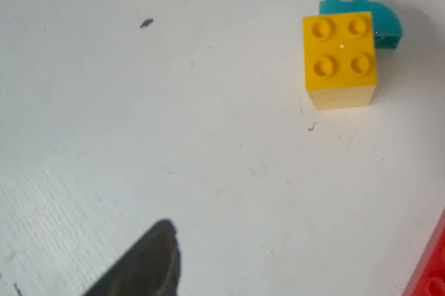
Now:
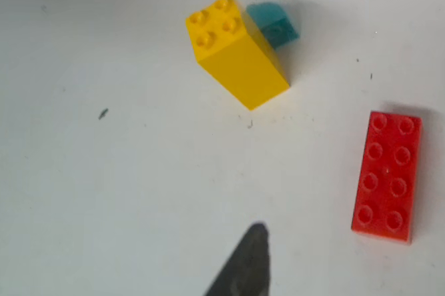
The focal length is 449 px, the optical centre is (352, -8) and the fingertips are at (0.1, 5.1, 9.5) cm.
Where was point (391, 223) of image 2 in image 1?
out of view
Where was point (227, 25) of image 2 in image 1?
[357, 63]
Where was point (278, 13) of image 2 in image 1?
[392, 26]
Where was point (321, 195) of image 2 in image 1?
[368, 250]
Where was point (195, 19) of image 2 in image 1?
[317, 28]
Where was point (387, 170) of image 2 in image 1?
out of view
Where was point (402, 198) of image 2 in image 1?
out of view
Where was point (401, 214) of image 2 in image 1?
out of view
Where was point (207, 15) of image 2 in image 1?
[333, 29]
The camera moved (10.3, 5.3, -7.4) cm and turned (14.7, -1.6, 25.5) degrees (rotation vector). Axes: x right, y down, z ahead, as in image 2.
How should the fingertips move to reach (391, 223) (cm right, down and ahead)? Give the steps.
Match in image 1: out of view, so can't triangulate
Depth ≈ 25.0 cm
Right of the camera ≈ 2.2 cm
Down from the camera ≈ 12.0 cm
Offset = (right, down, depth) − fingertips = (2.2, 12.0, 25.0) − (0.1, 5.1, 9.5) = (2.1, 6.9, 15.5) cm
Between the fingers? no
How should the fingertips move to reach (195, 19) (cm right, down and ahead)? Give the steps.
Match in image 1: (317, 28)
Lens distortion: small
With the camera's turn undone = (317, 28) rotated by (-14.7, 1.6, -25.5) degrees = (374, 155)
Shift in x = 374 − 195 = 179 px
Pixels from centre = 374 − 352 = 22 px
Depth = (focal length × move right − pixels from centre × move ahead) ÷ shift = (449 × 10.3 − 22 × (-7.4)) ÷ 179 = (4624.7 − (-162.8)) ÷ 179 = 4787.5 ÷ 179 = 26.7 cm
Right of the camera = (x − centre x) × depth ÷ focal length = (195 − 352) × 26.7 ÷ 449 = -9.3 cm
Down from the camera = (y − centre y) × depth ÷ focal length = (19 − (-8)) × 26.7 ÷ 449 = 1.6 cm
Offset = (right, down, depth) − fingertips = (-9.3, 1.6, 26.7) − (0.1, 5.1, 9.5) = (-9.4, -3.5, 17.2) cm
Between the fingers? no
